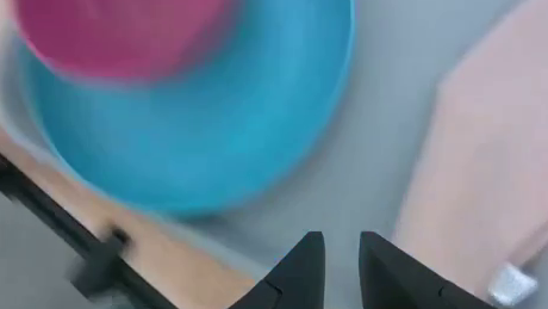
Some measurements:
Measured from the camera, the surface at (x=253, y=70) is 296 millimetres away.
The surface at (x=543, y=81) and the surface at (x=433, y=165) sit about 85 millimetres from each other.
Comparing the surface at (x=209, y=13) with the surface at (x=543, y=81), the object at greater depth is the surface at (x=209, y=13).
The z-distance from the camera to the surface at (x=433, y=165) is 253 millimetres.
